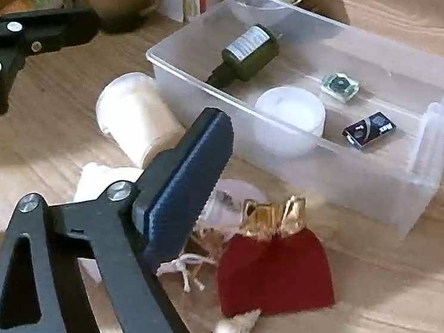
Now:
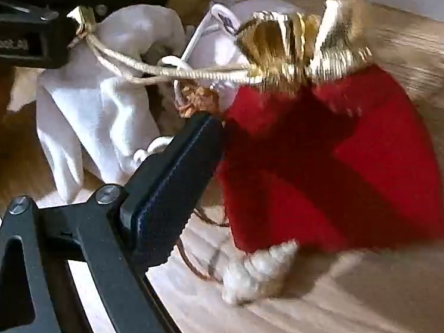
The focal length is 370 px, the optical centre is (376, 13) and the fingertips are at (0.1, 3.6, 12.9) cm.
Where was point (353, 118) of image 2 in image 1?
[294, 252]
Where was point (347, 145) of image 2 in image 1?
[289, 265]
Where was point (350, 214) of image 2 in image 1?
[289, 296]
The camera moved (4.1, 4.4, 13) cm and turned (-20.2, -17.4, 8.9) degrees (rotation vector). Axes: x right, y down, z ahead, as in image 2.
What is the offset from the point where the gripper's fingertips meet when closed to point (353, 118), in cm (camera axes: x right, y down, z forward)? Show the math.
In image 1: (294, 252)
Lens distortion: too large to triangulate
Depth: about 11.0 cm
Right of the camera = (x - centre x) * depth / focal length = (353 - 376) * 11.0 / 370 = -0.7 cm
Down from the camera = (y - centre y) * depth / focal length = (118 - 13) * 11.0 / 370 = 3.1 cm
From the fingertips = (right, down, depth) - fingertips = (-0.7, 3.1, 11.0) - (0.1, 3.6, 12.9) = (-0.8, -0.5, -1.9) cm
Between the fingers? yes
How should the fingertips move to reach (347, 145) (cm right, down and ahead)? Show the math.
In image 1: (289, 265)
Lens distortion: too large to triangulate
Depth: about 11.2 cm
Right of the camera: about -0.9 cm
Down from the camera: about 4.2 cm
From the fingertips = (right, down, depth) - fingertips = (-0.9, 4.2, 11.2) - (0.1, 3.6, 12.9) = (-1.0, 0.6, -1.7) cm
Between the fingers? yes
